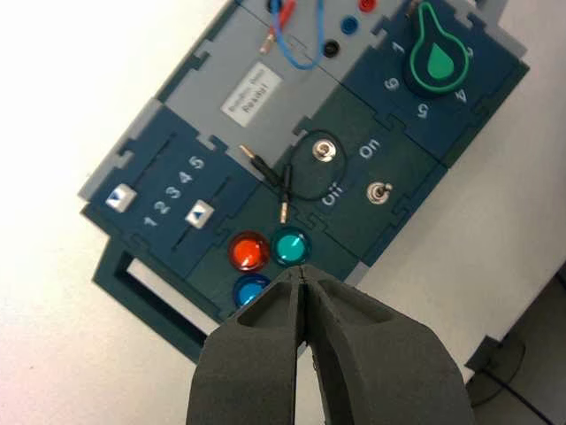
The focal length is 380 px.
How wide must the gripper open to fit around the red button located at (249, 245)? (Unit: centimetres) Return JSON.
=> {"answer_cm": 3.0}
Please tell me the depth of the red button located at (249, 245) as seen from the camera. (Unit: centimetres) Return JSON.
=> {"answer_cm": 29.8}
